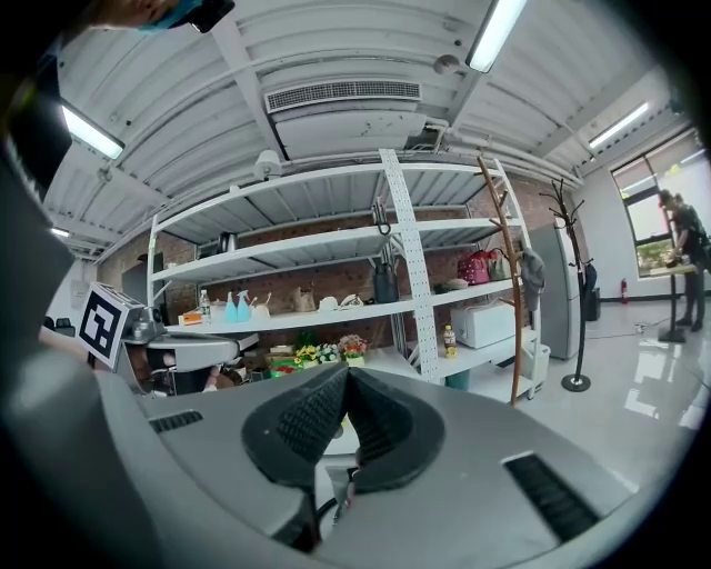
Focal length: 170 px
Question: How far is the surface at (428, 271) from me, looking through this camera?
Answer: Approximately 152.9 centimetres.

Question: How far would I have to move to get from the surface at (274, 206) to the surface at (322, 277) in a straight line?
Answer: That's roughly 72.6 centimetres.

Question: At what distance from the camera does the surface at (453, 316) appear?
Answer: It's roughly 118.4 centimetres from the lens.

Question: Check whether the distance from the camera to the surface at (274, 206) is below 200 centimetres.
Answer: yes

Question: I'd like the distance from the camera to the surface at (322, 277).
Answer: Maybe 152.4 centimetres.

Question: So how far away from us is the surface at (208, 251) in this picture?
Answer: Maybe 150.8 centimetres.

